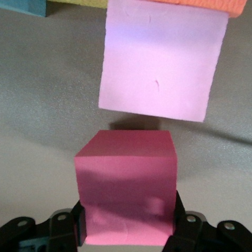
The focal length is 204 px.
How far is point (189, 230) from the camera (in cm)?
10.2
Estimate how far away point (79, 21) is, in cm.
15.8
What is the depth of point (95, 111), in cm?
17.9
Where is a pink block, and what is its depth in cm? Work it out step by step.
Pixel: (159, 63)
Opposite edges: (104, 51), (216, 67)
Apparent size = sqrt((216 - 104)^2 + (67 - 51)^2) = 113 px
Real size: about 6.1 cm
Depth = focal length * real size / apparent size = 204 * 6.1 / 113 = 11.0 cm
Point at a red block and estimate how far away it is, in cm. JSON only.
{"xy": [124, 184], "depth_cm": 12.0}
